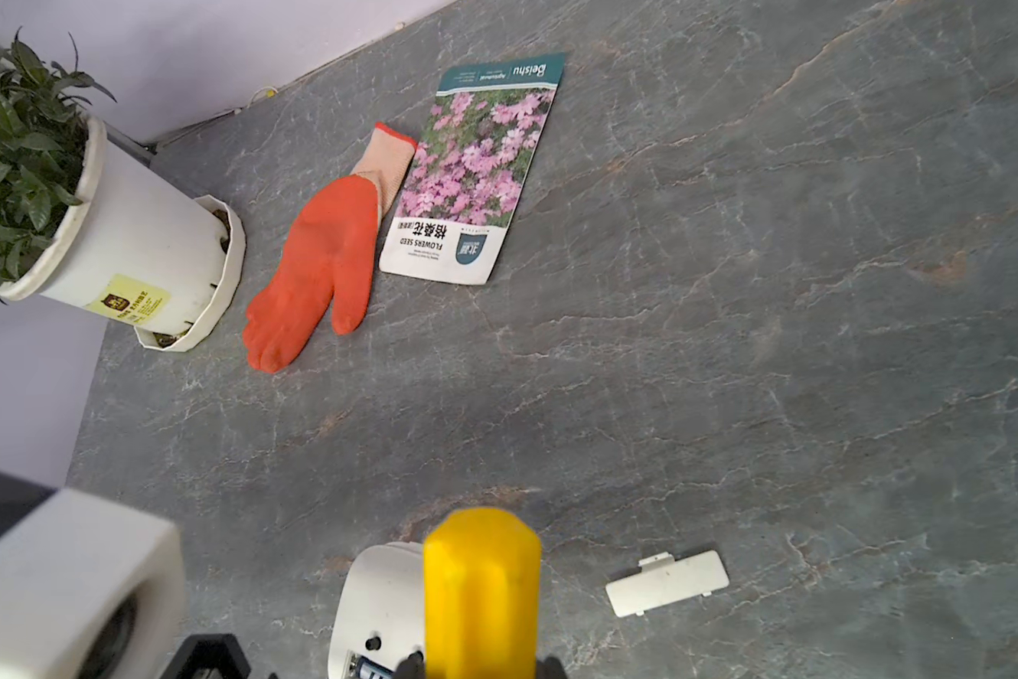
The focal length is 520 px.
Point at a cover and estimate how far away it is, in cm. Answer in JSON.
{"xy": [666, 585], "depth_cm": 25.6}
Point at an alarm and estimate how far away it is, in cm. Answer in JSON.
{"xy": [377, 621], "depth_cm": 29.1}
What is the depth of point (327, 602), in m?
0.36
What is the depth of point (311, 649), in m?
0.36
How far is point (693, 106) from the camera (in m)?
0.32
